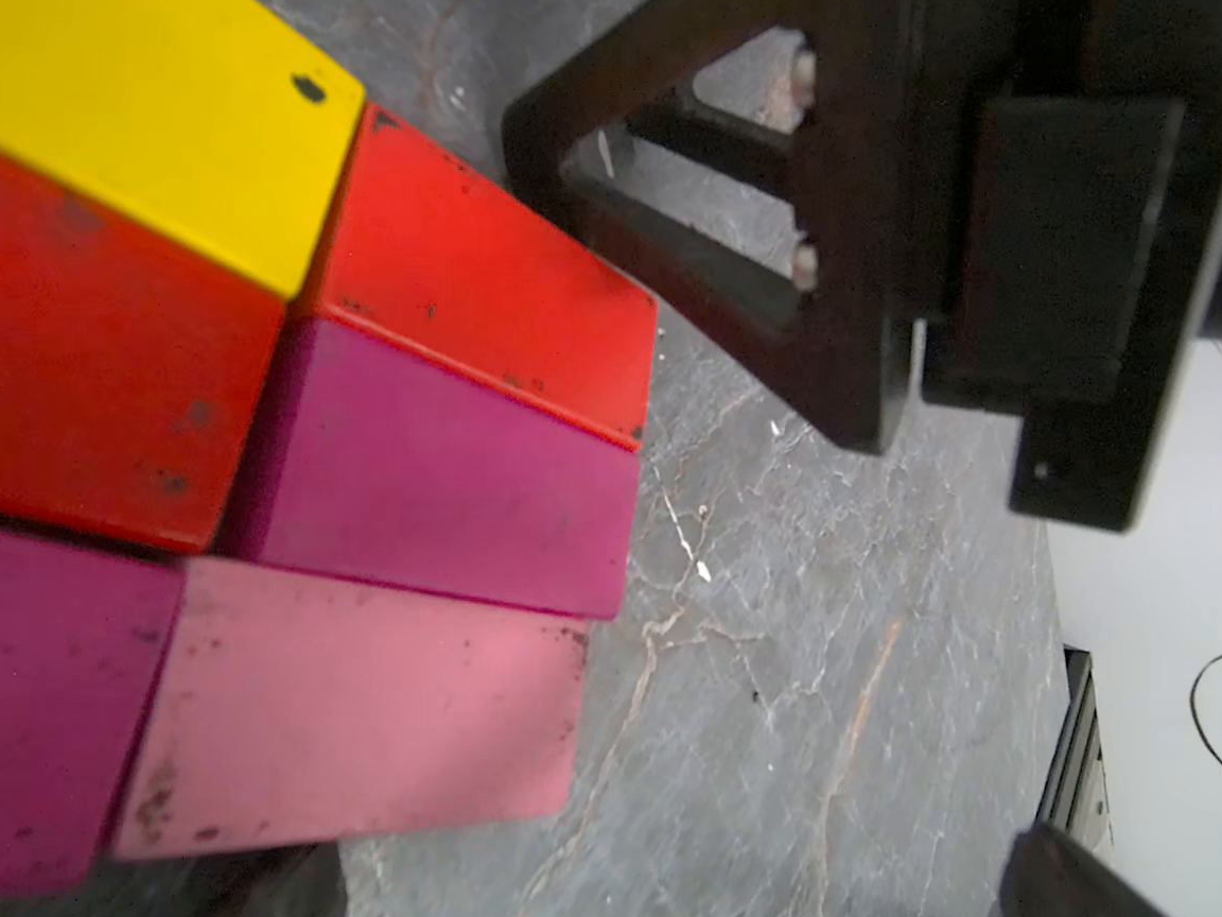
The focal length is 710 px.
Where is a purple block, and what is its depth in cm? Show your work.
Pixel: (409, 482)
Endpoints: (419, 589), (457, 375)
Span in the image = √((457 - 419)² + (589 - 375)²) = 217 px
Actual span ≈ 2.8 cm
Depth = focal length × actual span / span in the image = 710 × 2.8 / 217 = 9.2 cm
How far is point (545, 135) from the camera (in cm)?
11.9
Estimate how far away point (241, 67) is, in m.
0.082
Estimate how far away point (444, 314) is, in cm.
10.1
